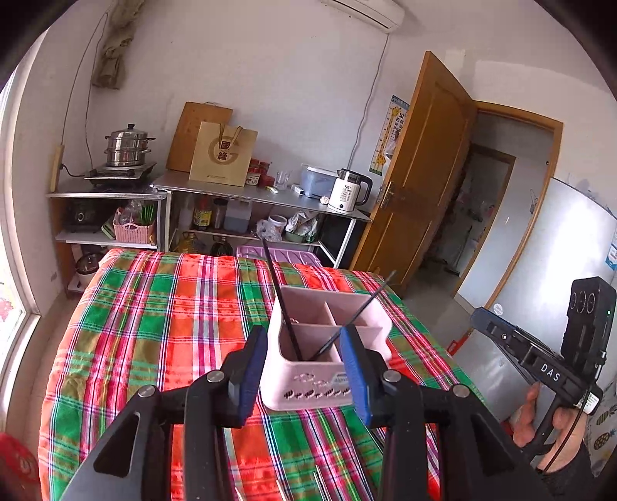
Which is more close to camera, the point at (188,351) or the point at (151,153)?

point at (188,351)

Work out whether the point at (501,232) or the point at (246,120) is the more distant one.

point at (501,232)

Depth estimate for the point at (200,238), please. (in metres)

1.44

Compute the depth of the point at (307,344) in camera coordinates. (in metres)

0.28

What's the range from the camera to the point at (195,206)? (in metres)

1.27

